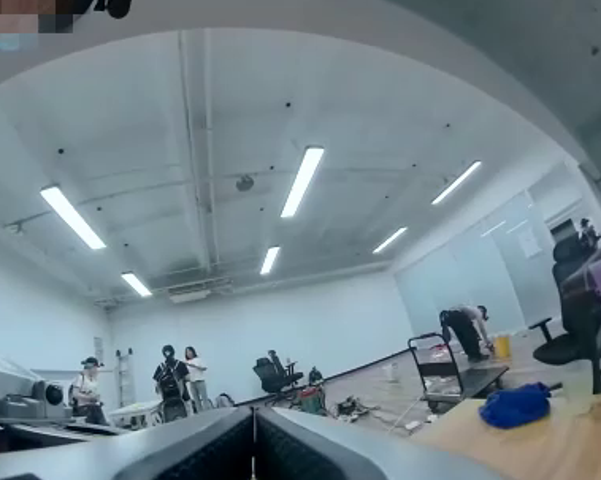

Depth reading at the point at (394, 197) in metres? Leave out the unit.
5.75
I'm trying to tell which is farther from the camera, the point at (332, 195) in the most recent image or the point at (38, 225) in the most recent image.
point at (332, 195) in the most recent image
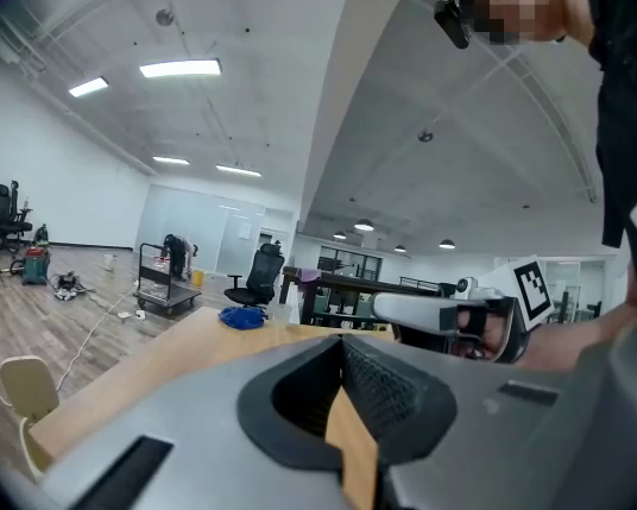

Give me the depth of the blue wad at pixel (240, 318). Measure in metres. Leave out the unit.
0.70
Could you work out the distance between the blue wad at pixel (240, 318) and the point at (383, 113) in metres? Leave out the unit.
3.31
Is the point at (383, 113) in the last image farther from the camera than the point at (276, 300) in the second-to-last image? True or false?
False
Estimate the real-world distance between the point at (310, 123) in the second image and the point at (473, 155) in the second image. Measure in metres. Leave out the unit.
3.34
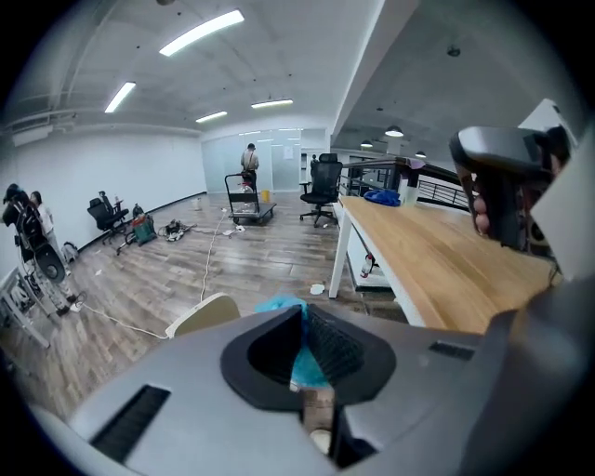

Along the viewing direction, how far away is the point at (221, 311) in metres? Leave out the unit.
0.31
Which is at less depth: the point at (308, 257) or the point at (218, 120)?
point at (308, 257)
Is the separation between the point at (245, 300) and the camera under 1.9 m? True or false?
True
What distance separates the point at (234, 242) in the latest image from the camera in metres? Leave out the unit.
1.77
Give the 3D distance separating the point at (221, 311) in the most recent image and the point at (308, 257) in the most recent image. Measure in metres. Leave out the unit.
1.23
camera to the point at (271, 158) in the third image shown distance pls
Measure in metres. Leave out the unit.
4.88
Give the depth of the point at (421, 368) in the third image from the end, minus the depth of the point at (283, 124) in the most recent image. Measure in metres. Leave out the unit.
-2.04
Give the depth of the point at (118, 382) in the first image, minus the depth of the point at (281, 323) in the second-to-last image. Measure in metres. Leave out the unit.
3.22
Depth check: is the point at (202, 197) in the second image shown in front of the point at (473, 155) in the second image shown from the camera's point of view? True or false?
False
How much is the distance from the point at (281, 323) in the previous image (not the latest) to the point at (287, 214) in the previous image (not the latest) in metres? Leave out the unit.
5.41
